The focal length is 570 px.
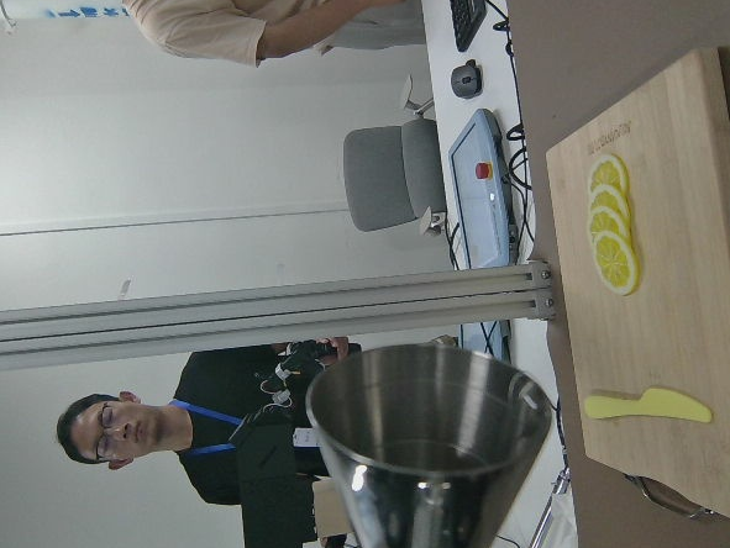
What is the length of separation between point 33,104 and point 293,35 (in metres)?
1.677

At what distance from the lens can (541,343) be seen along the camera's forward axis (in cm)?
95.9

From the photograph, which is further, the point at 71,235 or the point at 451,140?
the point at 71,235

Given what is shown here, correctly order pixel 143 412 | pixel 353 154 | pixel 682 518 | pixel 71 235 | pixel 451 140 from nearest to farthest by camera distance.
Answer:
pixel 682 518 < pixel 451 140 < pixel 143 412 < pixel 353 154 < pixel 71 235

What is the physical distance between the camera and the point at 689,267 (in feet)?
1.375

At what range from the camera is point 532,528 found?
41.52 inches

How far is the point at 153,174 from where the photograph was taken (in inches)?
102.93

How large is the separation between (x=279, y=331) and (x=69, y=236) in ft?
7.461

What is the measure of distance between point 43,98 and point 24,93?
0.087m

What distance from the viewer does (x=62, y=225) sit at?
2.541 metres

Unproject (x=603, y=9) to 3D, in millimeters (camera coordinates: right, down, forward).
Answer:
(219, -243, 525)

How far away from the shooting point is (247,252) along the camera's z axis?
262.2 centimetres

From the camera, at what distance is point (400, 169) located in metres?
2.358

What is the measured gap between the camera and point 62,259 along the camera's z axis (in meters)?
2.531

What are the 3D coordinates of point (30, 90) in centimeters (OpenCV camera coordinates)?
(-149.5, -82.0, 259.1)

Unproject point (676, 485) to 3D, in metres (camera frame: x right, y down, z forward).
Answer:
(0.250, 0.170, 0.454)

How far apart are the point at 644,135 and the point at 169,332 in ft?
1.601

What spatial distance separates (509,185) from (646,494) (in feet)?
2.009

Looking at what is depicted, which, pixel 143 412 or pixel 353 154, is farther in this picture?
pixel 353 154

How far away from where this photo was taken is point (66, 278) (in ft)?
8.280

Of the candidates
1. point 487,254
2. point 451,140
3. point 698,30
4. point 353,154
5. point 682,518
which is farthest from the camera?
point 353,154

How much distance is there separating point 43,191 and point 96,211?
0.241 meters

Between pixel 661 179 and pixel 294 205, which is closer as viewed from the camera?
pixel 661 179
